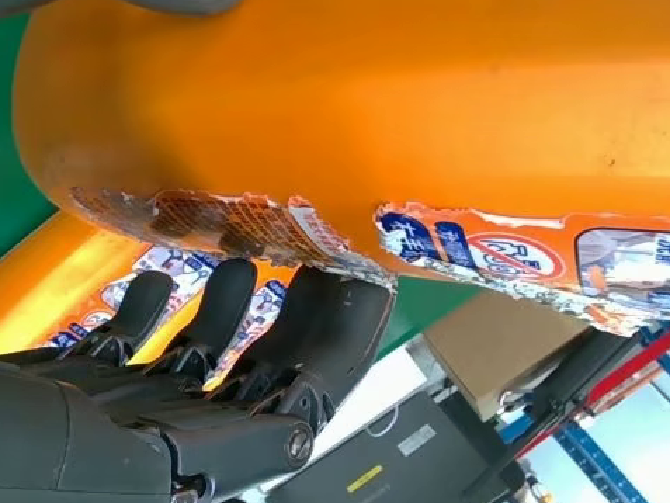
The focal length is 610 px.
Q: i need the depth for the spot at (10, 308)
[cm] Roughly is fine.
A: ~25 cm
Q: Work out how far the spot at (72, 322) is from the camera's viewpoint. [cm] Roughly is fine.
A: ~26 cm
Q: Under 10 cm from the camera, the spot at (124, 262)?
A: no
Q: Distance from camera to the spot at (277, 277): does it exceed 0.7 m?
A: no
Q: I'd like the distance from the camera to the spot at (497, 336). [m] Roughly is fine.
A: ~0.75 m
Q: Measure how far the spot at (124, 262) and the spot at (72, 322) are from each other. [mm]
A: ~37 mm
